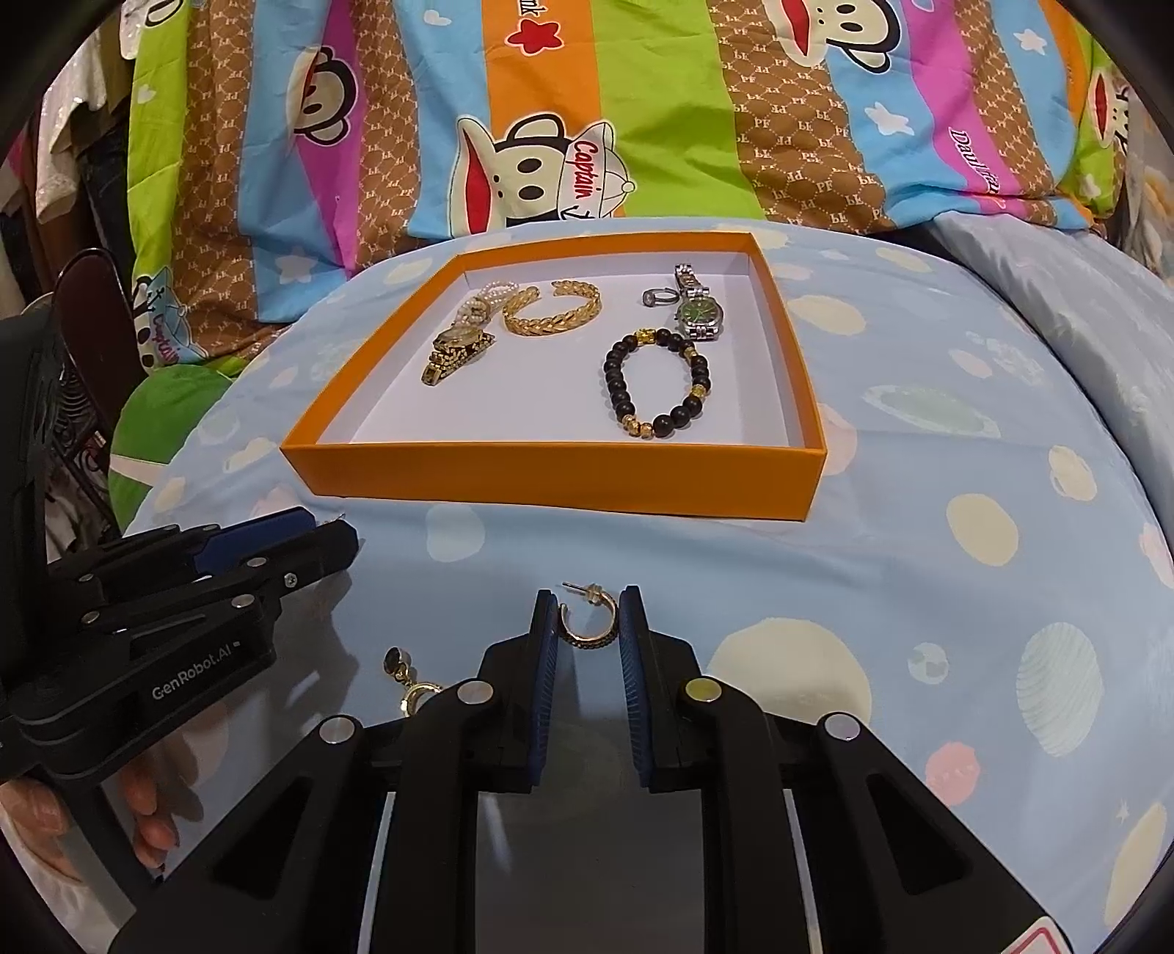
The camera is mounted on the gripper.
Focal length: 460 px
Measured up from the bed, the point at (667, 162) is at 41 mm.
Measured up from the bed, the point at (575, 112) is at 113 mm.
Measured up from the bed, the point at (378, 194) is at 69 mm.
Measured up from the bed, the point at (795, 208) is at 0 mm.
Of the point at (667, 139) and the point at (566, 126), the point at (667, 139) is lower.
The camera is 121 mm above the bed.
